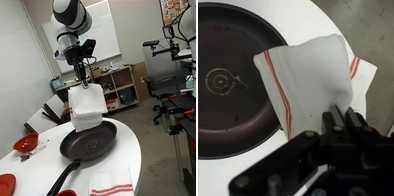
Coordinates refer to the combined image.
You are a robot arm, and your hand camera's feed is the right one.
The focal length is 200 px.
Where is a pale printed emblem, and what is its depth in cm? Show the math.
Location: (220, 81)
Opposite edges: (206, 85), (239, 76)
Span in the image = √((239 − 206)² + (85 − 76)²) = 34 px
Physical span ≈ 7.0 cm
Distance from the camera = focal length × physical span ÷ span in the image = 200 × 7.0 ÷ 34 = 41.2 cm
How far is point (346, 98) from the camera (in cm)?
17.7
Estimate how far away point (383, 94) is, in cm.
168.9
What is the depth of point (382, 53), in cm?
151.1
